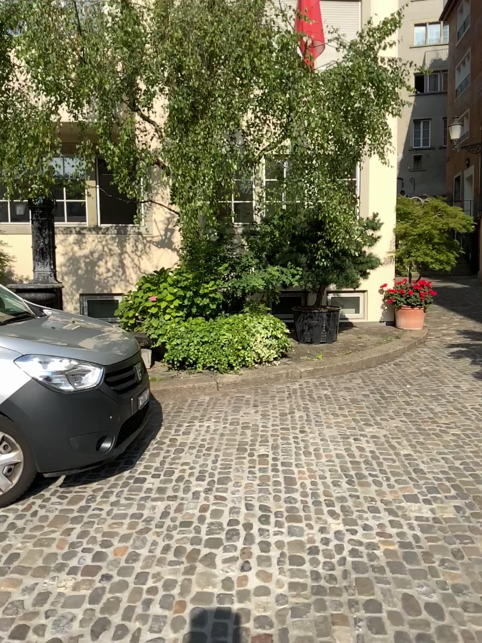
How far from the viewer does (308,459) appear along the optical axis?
3.83 m

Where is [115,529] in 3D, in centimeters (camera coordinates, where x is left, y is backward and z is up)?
(69, -290, -114)

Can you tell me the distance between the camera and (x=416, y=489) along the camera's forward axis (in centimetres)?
333

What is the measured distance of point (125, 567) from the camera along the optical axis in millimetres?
2557

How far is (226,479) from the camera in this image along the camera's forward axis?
354 centimetres

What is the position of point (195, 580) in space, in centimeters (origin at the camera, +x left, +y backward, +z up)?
(21, -246, -120)

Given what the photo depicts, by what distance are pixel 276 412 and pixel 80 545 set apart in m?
2.53

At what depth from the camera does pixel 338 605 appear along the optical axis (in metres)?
2.29

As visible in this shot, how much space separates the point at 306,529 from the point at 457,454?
1.56 metres

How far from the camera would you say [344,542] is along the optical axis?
9.03 ft

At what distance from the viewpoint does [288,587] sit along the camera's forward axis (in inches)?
94.4

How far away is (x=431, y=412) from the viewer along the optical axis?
15.8 feet

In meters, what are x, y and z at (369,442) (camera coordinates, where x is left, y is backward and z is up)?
(-0.98, -4.12, -0.94)

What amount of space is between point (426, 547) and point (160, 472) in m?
1.79

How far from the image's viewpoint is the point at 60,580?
8.09ft
